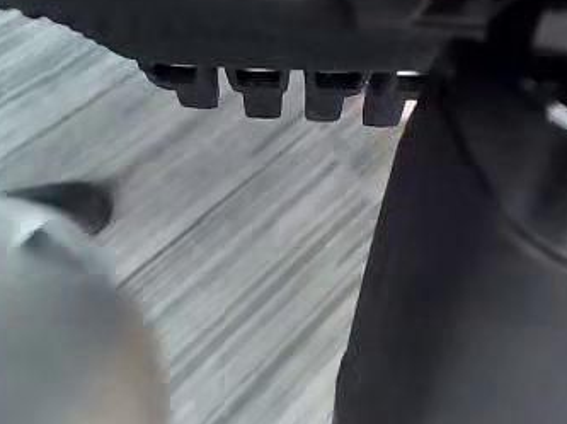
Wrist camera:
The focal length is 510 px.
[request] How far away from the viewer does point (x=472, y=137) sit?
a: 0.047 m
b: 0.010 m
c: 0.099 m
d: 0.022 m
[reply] a: 0.047 m
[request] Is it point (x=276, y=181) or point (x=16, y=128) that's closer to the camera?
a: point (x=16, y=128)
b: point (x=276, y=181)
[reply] a: point (x=16, y=128)
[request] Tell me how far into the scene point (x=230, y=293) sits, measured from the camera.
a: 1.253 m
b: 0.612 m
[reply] b: 0.612 m
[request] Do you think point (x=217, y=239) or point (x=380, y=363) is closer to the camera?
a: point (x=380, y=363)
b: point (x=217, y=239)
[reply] a: point (x=380, y=363)
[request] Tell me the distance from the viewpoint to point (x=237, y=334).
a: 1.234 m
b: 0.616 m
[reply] b: 0.616 m
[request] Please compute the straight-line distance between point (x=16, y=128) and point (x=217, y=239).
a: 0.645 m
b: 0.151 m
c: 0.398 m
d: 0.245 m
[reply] d: 0.245 m
